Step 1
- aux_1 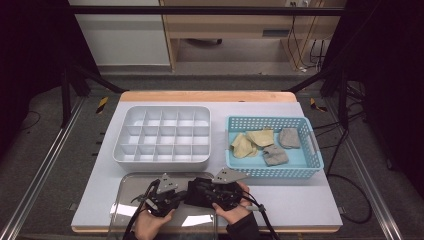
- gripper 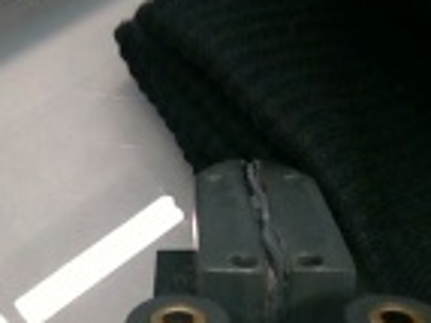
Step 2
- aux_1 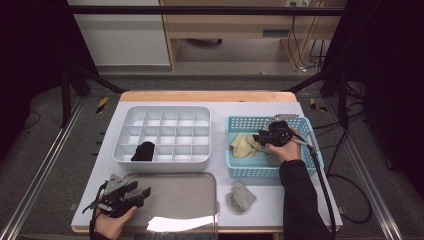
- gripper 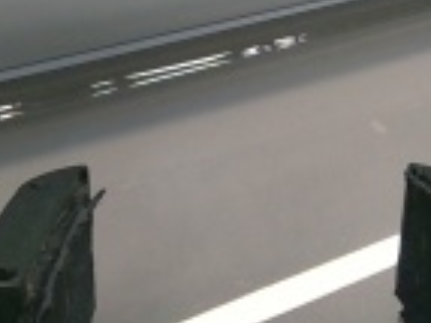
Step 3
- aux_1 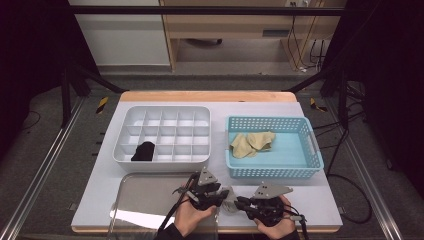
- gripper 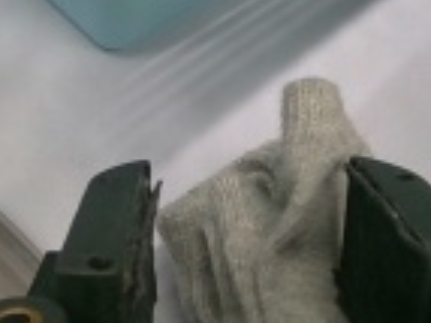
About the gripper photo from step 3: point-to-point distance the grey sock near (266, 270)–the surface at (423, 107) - 9 centimeters
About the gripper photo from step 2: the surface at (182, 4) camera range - 15 centimeters
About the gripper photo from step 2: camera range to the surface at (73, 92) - 15 centimeters
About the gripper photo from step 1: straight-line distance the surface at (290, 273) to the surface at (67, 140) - 7 centimeters
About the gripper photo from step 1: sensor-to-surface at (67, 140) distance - 13 centimeters
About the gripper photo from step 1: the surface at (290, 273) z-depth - 6 centimeters
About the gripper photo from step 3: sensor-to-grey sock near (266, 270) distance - 10 centimeters
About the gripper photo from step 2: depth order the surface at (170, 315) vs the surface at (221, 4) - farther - the surface at (221, 4)
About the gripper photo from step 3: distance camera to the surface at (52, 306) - 7 centimeters
